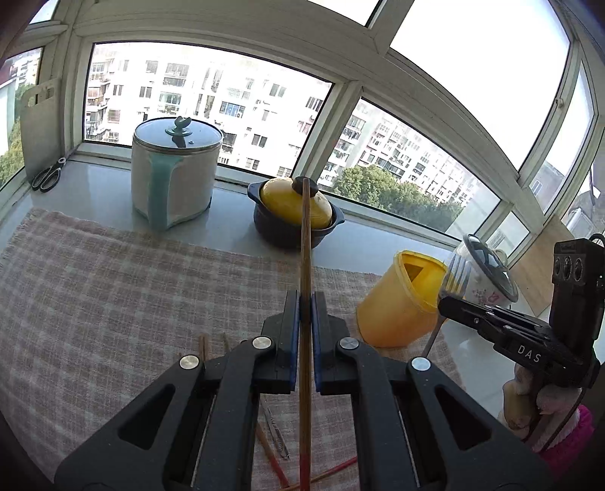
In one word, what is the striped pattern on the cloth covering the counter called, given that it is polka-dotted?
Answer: Plaid, not polka-dotted.
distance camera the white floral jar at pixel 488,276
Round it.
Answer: About 45 centimeters.
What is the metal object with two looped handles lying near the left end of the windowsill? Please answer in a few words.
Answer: A pair of scissors.
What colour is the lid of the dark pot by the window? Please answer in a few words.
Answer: Yellow, with a dark knob.
